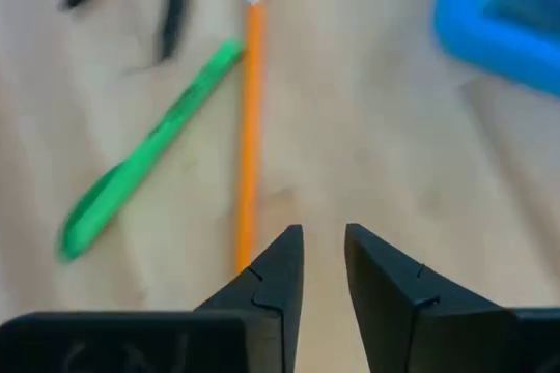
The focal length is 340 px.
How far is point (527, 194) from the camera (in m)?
0.149
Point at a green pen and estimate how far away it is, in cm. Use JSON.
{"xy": [104, 200], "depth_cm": 16.3}
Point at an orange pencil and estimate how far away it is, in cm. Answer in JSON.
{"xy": [251, 136], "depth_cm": 16.6}
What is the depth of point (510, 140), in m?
0.152
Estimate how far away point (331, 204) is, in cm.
15.9
